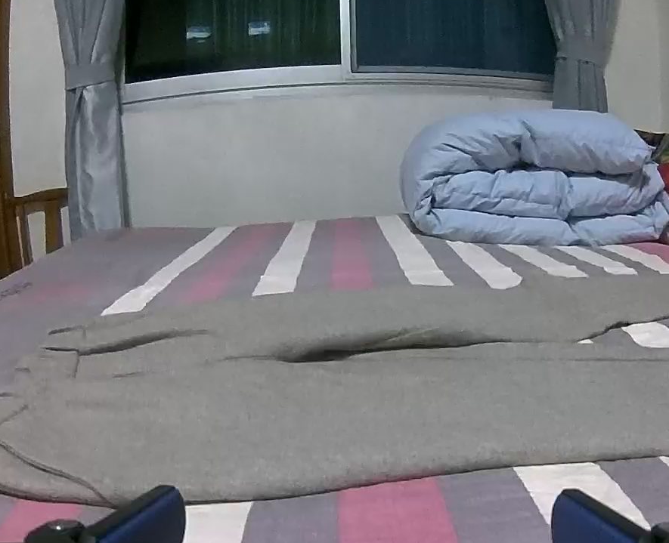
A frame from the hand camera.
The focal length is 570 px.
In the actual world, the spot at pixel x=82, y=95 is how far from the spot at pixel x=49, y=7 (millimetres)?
Roughly 433 millimetres
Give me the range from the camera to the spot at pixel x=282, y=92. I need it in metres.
Roughly 1.90 metres
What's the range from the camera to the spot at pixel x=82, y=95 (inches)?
Roughly 68 inches
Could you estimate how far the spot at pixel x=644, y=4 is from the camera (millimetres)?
Roughly 1846 millimetres
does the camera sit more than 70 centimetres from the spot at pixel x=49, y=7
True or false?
True
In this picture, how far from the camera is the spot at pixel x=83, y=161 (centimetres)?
Roughly 175 centimetres
